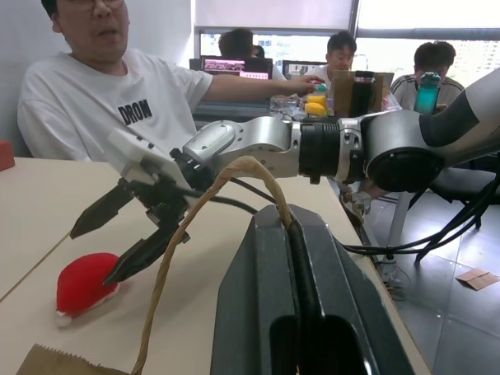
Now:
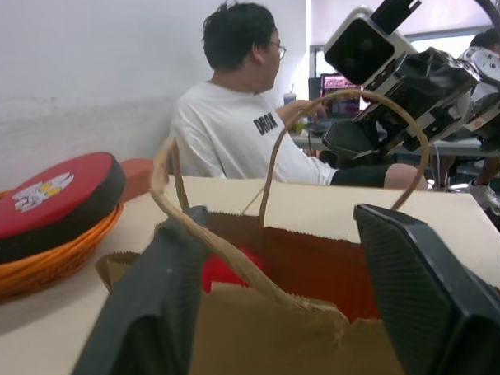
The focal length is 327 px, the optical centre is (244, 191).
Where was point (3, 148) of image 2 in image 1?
out of view
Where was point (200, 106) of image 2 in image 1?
[56, 79]
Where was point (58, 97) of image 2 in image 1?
out of view
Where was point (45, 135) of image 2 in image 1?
out of view
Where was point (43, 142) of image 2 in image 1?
out of view
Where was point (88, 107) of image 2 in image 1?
out of view
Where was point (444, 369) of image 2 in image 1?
on the gripper
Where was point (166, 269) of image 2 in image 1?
on the gripper
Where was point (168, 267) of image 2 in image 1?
on the gripper
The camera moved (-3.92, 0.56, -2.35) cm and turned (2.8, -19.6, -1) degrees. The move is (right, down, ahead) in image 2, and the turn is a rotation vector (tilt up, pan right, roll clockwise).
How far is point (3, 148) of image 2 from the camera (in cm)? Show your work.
In image 1: out of view, so can't triangulate
Depth ≈ 63.9 cm
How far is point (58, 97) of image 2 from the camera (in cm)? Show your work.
In image 1: out of view, so can't triangulate
Depth ≈ 72.6 cm
